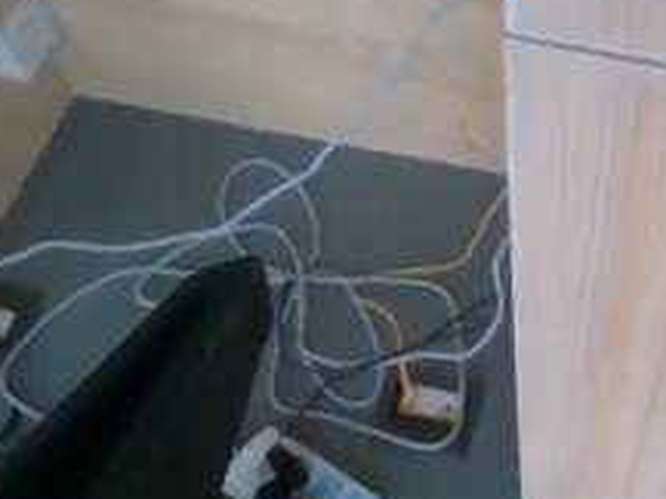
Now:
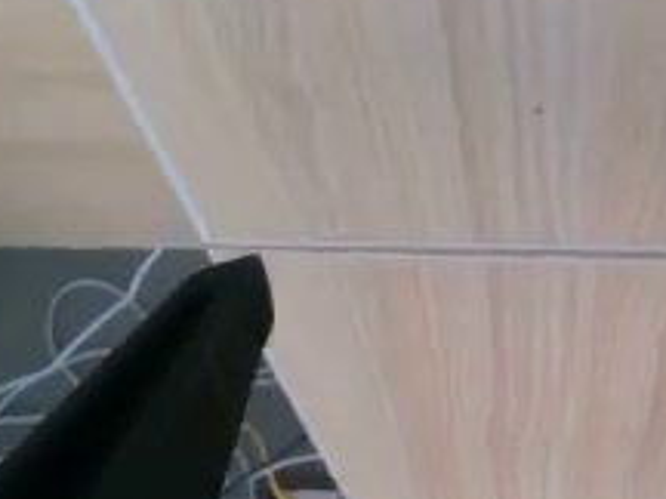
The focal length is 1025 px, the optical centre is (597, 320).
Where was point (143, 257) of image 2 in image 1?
[319, 147]
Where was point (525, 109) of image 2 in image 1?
out of view
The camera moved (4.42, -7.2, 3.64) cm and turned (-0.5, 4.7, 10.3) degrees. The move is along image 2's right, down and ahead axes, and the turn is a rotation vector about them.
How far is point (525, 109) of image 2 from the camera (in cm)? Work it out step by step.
Match in image 1: out of view, so can't triangulate
Estimated depth ~ 26.9 cm
